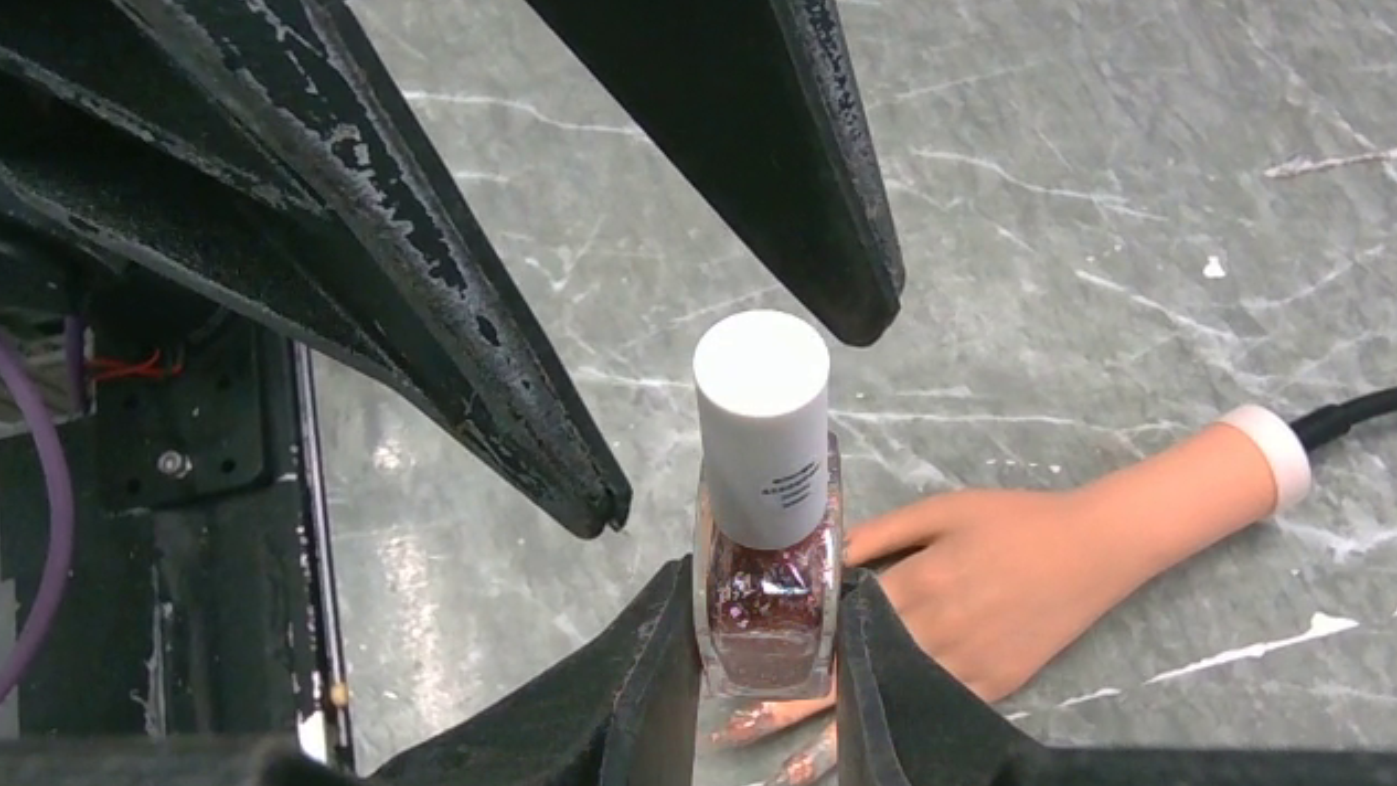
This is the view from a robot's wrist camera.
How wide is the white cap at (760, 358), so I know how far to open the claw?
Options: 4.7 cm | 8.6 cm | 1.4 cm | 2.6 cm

1.4 cm

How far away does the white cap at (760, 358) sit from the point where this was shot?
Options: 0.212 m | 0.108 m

0.108 m

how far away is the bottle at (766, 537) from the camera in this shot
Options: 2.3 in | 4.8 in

4.8 in

